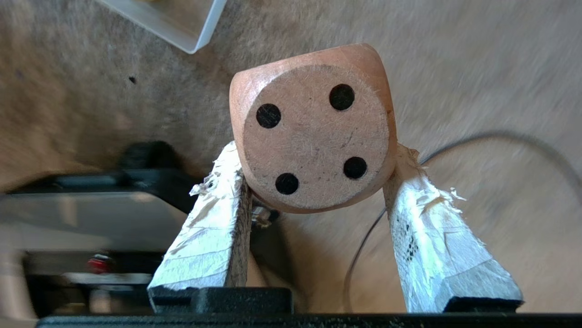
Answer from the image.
the depth at the point at <558, 295>? [millimetres] A rough figure will do. Answer in JSON.
Answer:
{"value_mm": 750}
Which of the point at <133, 243> and the point at <127, 59> is at the greater distance from the camera? Answer in JSON.
Answer:
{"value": "point at <127, 59>"}
Give me the range from the camera to the point at <120, 238>. [millimetres] A rough figure will do. Answer in JSON.
Answer:
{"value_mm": 418}
Camera-to-point at <189, 49> range? [millimetres] A rough figure will do. Answer in JSON.
Answer:
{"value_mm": 480}
Of the point at <77, 87> and the point at <375, 296>, is the latter farther from the camera? Answer in JSON.
Answer:
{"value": true}
Measure the straight-line distance from the point at <127, 59> to the point at <77, 87>. [millimetres] A rough figure will do. Answer in JSON.
Answer:
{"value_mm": 132}
